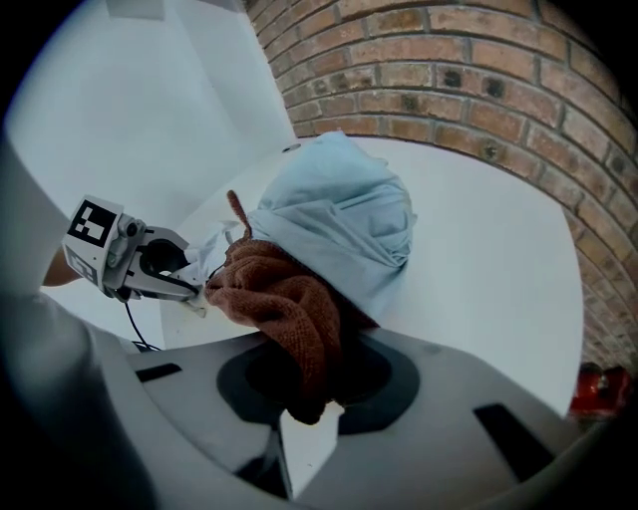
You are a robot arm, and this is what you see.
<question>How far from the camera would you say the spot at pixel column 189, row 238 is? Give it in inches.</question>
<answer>11.3 inches</answer>
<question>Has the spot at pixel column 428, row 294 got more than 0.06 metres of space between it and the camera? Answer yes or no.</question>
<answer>yes</answer>
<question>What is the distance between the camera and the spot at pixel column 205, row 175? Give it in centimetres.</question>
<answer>38.3 centimetres</answer>
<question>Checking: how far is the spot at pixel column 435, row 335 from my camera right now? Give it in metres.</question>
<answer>0.093 metres</answer>
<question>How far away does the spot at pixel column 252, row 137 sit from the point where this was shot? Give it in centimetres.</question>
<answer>42.1 centimetres</answer>
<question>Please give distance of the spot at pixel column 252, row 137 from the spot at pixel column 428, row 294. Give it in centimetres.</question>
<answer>62.0 centimetres</answer>
